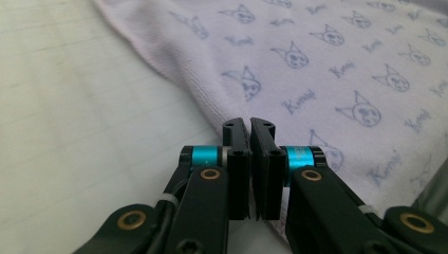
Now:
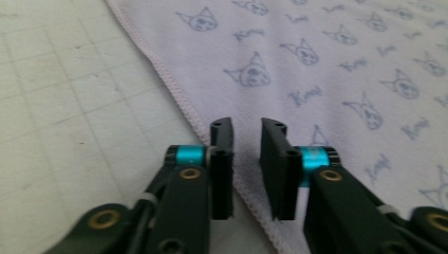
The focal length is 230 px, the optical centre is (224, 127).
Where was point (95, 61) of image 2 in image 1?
[77, 13]
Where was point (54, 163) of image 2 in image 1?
[38, 73]
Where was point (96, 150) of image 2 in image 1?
[73, 67]
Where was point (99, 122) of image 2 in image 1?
[77, 50]
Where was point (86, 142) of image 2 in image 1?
[65, 62]
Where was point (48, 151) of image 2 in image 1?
[34, 66]
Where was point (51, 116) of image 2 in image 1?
[38, 45]
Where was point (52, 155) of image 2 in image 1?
[37, 68]
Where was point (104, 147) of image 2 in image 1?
[79, 66]
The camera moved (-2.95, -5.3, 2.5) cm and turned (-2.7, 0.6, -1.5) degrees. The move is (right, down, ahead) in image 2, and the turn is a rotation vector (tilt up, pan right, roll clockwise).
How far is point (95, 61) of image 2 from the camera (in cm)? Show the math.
In image 1: (77, 13)
Lens distortion: small
Corrected for the turn = (77, 13) rotated by (2.7, -0.6, 1.5) degrees = (73, -6)
Shift in y = -6 - 61 = -67 px
Pixels from centre = -6 - 127 = -133 px
Depth = (focal length * move down - pixels from centre * move ahead) / shift = (230 * (-5.3) - (-133) * 2.5) / (-67) = (-1219 - (-332.5)) / (-67) = -886.5 / (-67) = 13.2 cm
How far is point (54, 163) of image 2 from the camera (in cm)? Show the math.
In image 1: (38, 73)
Lens distortion: small
Corrected for the turn = (38, 73) rotated by (2.7, -0.6, 1.5) degrees = (33, 56)
Shift in y = 56 - 163 = -107 px
Pixels from centre = 56 - 127 = -71 px
Depth = (focal length * move down - pixels from centre * move ahead) / shift = (230 * (-5.3) - (-71) * 2.5) / (-107) = (-1219 - (-177.5)) / (-107) = -1041.5 / (-107) = 9.7 cm
